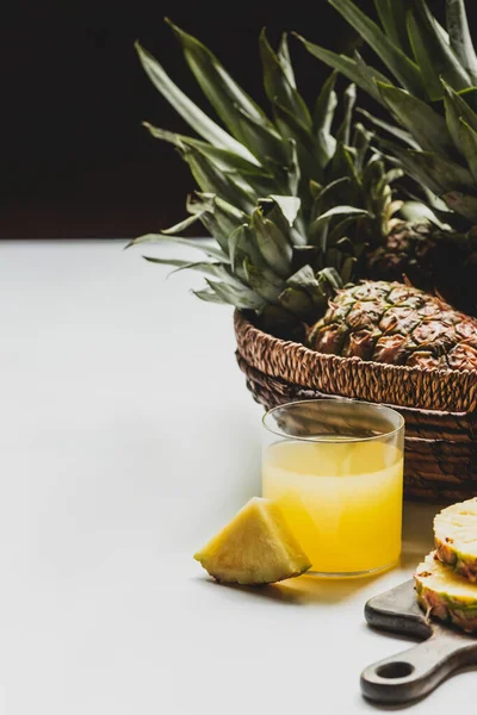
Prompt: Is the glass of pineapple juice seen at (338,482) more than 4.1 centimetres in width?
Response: Yep.

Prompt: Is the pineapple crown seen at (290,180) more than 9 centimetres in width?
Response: Yep.

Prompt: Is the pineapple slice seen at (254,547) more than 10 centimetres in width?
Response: Nope.

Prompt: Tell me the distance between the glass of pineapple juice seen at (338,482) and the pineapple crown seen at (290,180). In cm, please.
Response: 30.3 centimetres.

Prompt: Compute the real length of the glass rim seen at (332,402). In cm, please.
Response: 7.8 centimetres.

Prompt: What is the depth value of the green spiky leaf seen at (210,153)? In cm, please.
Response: 121.9 centimetres.

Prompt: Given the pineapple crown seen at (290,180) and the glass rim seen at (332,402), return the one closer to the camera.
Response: The glass rim.

